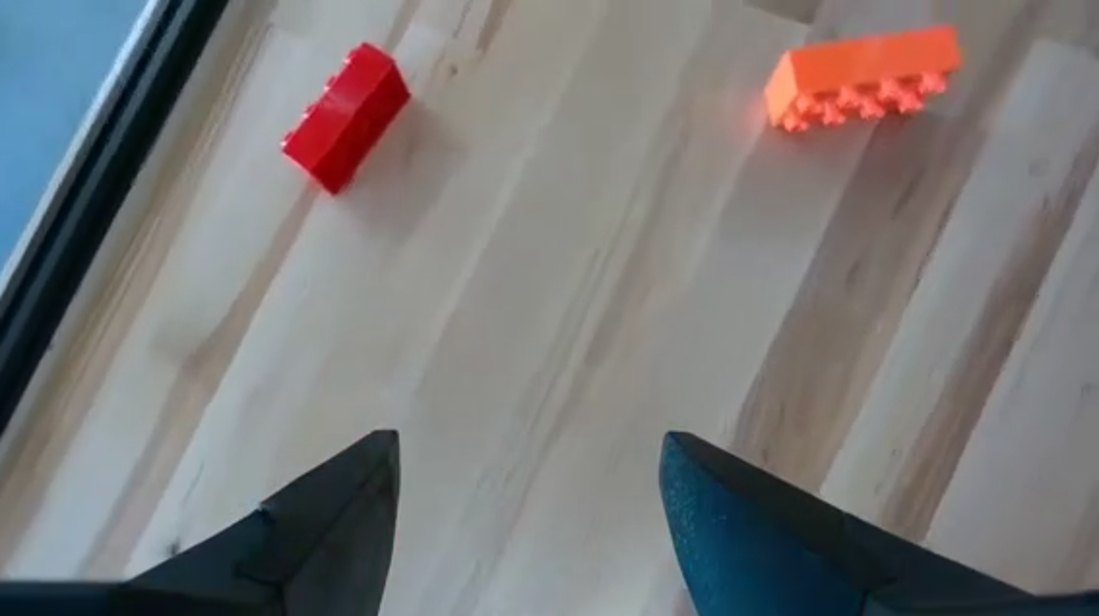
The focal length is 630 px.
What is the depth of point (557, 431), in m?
0.279
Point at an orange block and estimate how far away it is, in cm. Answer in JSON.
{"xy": [863, 78], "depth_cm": 24.8}
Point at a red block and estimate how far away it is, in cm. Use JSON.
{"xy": [347, 119], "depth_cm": 27.8}
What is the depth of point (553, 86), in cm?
29.5
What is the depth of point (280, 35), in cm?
31.8
